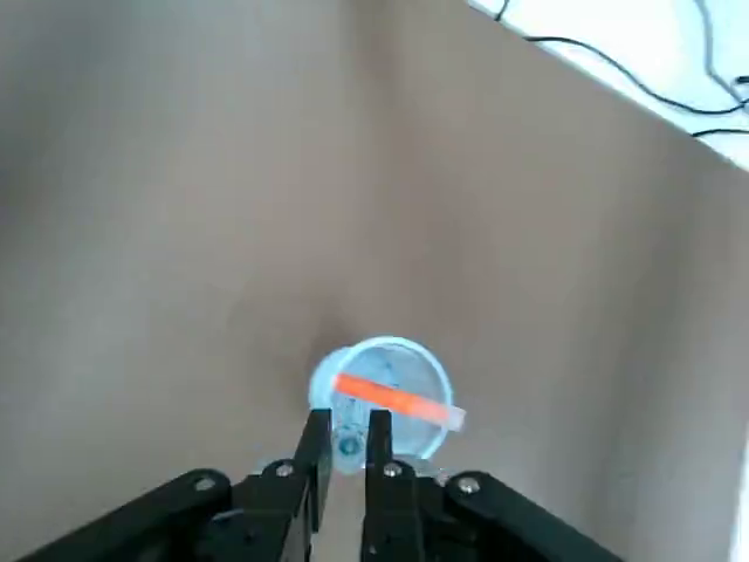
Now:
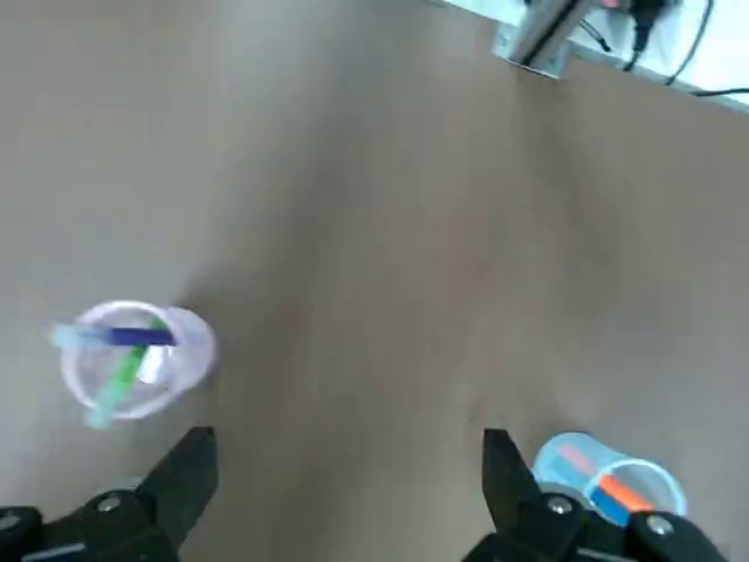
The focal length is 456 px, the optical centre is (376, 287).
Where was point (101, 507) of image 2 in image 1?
on the gripper
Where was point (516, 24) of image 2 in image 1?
out of view
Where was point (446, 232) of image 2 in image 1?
[226, 100]
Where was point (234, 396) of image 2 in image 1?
out of view
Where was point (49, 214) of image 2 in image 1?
out of view
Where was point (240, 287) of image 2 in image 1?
out of view
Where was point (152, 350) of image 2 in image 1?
out of view
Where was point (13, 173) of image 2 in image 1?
out of view
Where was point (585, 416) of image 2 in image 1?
[368, 330]
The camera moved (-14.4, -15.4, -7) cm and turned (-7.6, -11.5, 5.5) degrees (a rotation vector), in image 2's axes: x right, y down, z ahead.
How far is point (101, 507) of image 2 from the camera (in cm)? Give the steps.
In image 1: it moves with the camera, so can't triangulate
Depth by eye ~ 9.4 cm
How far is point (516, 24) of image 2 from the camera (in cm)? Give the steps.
In image 1: out of view, so can't triangulate
Depth by eye ~ 48.5 cm
